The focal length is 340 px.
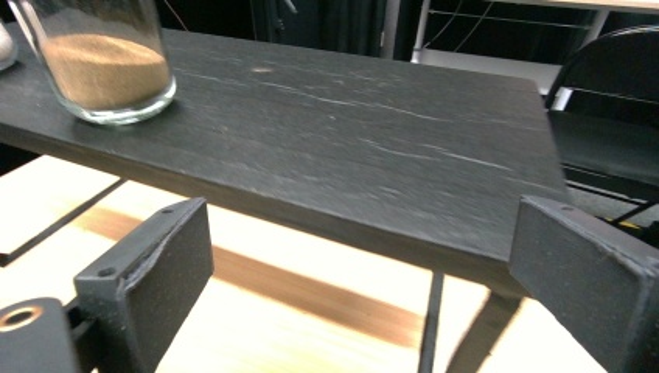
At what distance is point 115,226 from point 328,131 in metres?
0.319

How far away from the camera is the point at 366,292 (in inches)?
12.98

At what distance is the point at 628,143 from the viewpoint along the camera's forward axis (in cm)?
92.3

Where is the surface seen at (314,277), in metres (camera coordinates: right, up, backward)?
(-0.014, -0.092, -0.343)

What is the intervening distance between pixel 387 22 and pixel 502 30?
587mm

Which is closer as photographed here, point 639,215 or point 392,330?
point 392,330

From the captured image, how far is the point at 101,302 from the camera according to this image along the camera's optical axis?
0.186 ft

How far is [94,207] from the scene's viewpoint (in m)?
0.409

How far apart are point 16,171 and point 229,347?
41.5 cm

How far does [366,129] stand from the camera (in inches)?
7.91

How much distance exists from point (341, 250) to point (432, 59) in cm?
162.6

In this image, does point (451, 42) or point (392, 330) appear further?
point (451, 42)

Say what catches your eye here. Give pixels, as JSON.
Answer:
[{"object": "brown jar", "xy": [100, 66]}]

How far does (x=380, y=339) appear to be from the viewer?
0.965ft

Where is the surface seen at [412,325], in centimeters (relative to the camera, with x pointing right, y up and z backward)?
(7.6, -12.6, -30.5)

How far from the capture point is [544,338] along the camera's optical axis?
0.301 m

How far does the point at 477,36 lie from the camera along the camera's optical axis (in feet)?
5.812

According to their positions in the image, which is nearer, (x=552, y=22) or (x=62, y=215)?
(x=62, y=215)
